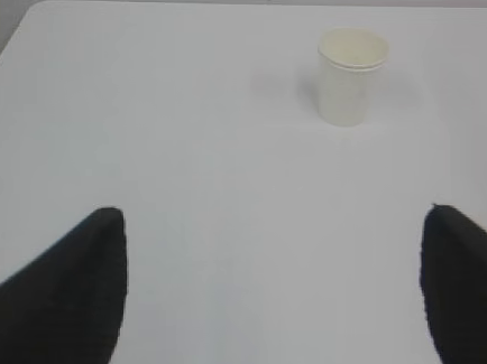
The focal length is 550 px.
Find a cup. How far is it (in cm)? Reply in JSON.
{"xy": [351, 54], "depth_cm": 56.5}
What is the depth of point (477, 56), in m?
0.697
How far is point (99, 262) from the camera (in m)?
0.101
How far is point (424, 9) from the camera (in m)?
0.787
